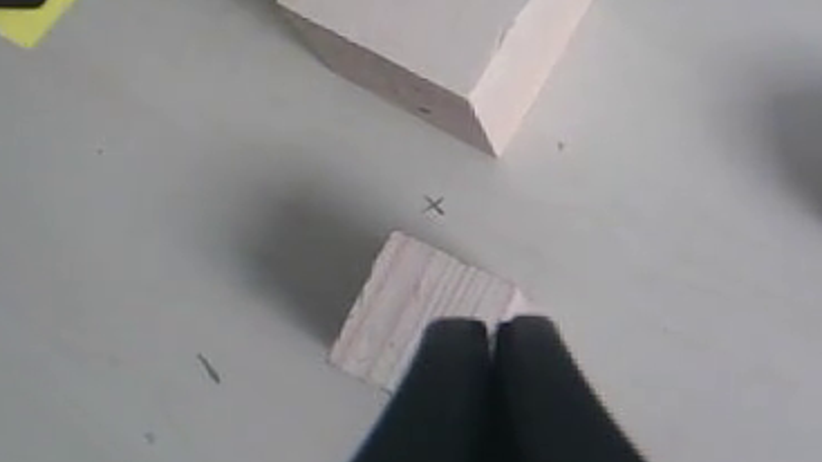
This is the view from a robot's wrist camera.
the medium cube near column 419, row 283 horizontal side vs hand:
left
the medium cube near column 419, row 283 depth along approach from the gripper tips:
22.8 cm
